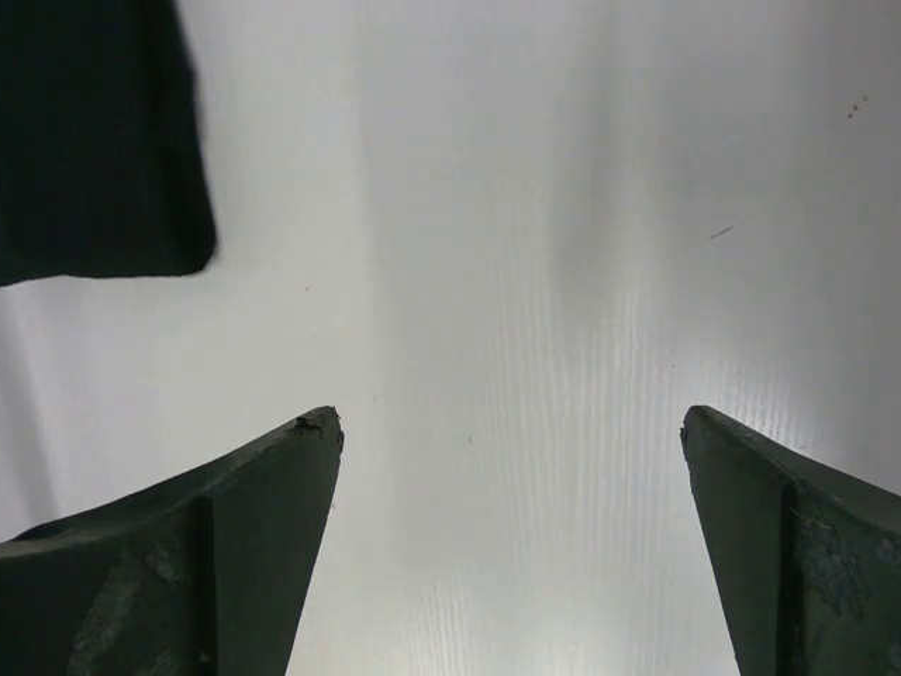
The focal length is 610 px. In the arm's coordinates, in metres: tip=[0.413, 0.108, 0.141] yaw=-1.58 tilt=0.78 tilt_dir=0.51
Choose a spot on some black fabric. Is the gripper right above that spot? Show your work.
Black fabric: pixel (58, 155)
Spot straight below the gripper: (651, 327)
Gap right in the image ≈ -0.395 m
Gap up in the image ≈ 0.092 m
Image right, in the arm's axes = (cos(yaw), sin(yaw)) = (cos(-1.58), sin(-1.58)) = (-0.009, -1.000)
Image up, in the arm's axes = (-sin(yaw), cos(yaw)) = (1.000, -0.009)
Move = gap right × image right + gap up × image up = -0.395 × (-0.009, -1.000) + 0.092 × (1.000, -0.009) = (0.096, 0.394) m
Goal = tip + move = (0.413, 0.108) + (0.096, 0.394) = (0.509, 0.502) m
Distance to move = √(0.096² + 0.394²) = 0.406 m
Lined up (within 0.02 m)? 0.406 ≥ 0.02, so no
